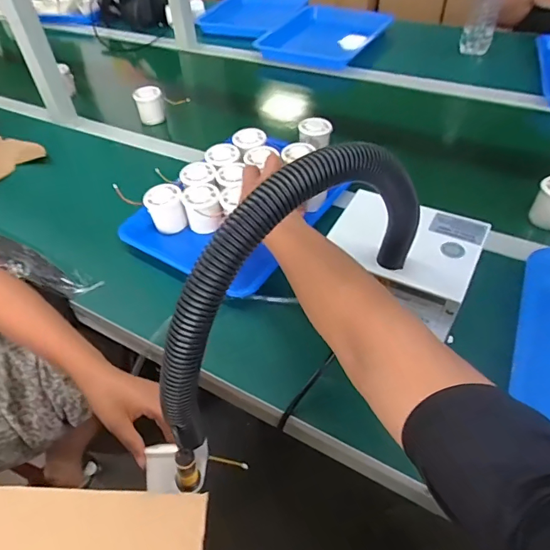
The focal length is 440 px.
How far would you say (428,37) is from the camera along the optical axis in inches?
45.41

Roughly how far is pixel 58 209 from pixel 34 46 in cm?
35.4

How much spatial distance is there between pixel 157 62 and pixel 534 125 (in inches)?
41.46

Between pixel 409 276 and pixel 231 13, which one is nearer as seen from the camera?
pixel 409 276

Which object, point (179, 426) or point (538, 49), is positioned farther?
point (538, 49)

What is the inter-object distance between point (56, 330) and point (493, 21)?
3.715 feet

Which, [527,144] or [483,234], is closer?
[483,234]

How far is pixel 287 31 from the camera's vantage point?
1349 mm

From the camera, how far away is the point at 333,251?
42.9 cm

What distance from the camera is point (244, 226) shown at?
28.4cm

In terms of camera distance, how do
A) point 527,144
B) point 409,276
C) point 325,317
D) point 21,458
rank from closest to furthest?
point 325,317 → point 409,276 → point 21,458 → point 527,144

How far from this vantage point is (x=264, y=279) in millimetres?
579

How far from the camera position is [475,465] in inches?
9.74

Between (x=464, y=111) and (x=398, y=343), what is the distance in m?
1.038

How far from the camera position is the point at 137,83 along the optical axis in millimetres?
1411

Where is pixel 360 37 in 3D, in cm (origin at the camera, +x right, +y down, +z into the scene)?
(23.1, -64.2, 123.1)

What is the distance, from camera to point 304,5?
1.310 meters

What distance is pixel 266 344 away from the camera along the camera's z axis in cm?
55.5

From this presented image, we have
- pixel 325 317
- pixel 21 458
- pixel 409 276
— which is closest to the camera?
pixel 325 317

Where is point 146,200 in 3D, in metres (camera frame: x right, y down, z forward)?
(-0.193, -0.110, 0.647)

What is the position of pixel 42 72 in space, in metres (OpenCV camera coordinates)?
(-0.459, -0.399, 0.851)

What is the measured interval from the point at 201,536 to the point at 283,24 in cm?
134.2

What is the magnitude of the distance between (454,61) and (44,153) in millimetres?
1004
